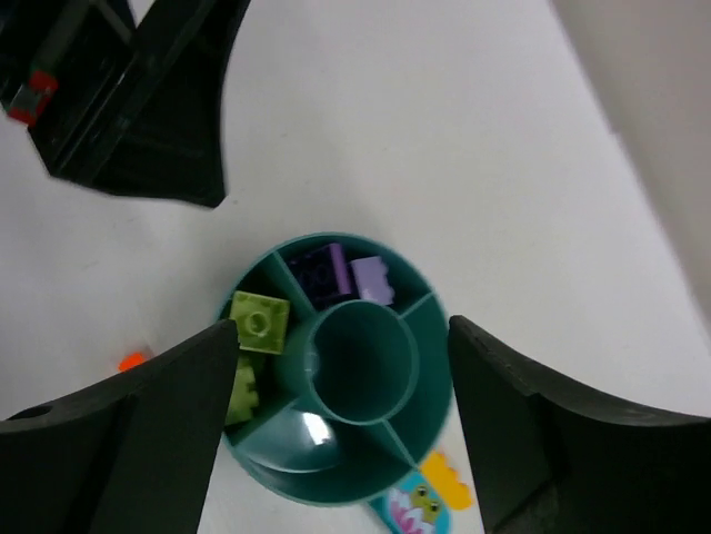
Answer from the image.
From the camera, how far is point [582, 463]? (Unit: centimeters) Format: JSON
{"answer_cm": 6.0}
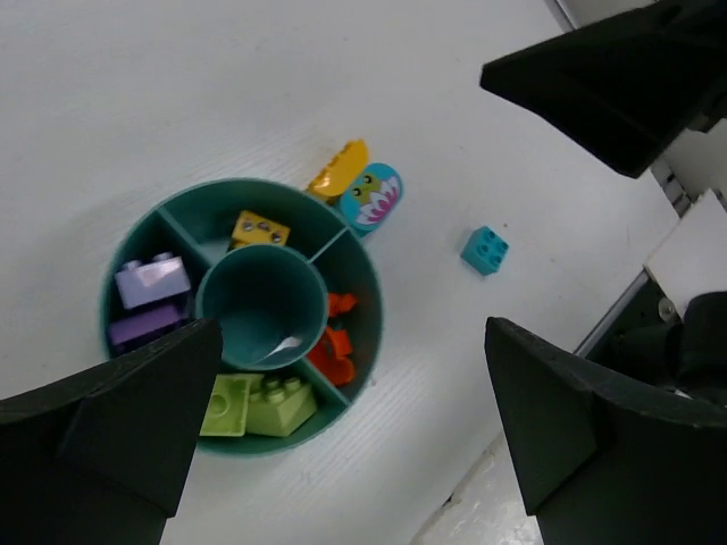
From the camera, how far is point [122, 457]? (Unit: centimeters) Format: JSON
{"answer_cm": 9.2}
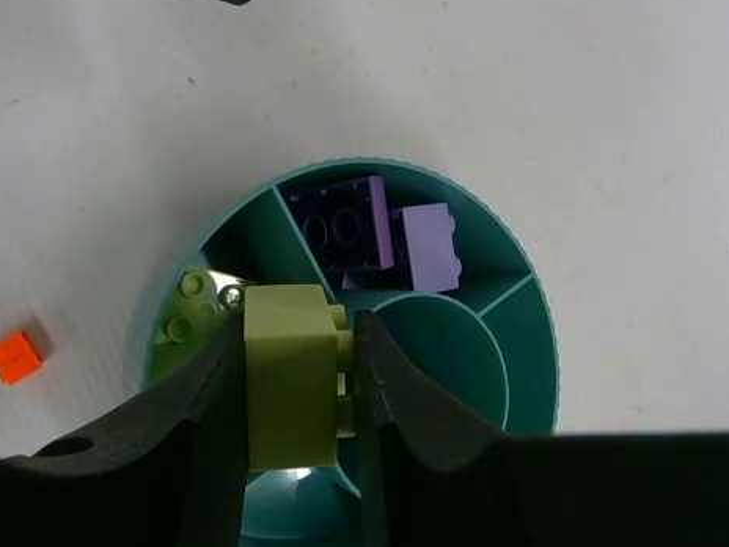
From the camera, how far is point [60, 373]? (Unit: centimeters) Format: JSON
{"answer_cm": 24.0}
